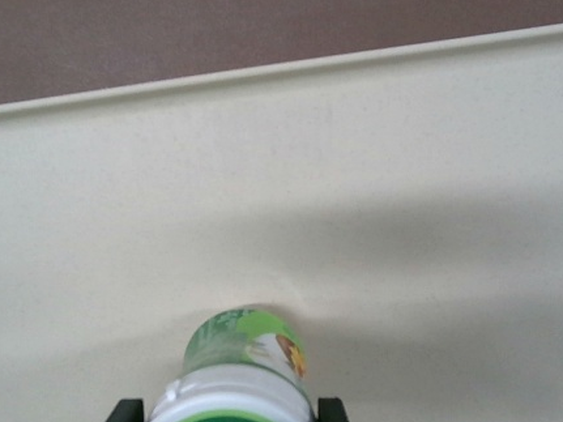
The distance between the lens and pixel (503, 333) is 22 cm.
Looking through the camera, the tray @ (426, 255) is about 22 cm away.
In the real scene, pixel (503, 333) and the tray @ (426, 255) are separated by 5 cm, point to point.
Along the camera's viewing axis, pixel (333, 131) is 21 cm out.
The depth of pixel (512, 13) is 21 cm.
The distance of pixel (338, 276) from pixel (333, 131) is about 6 cm.
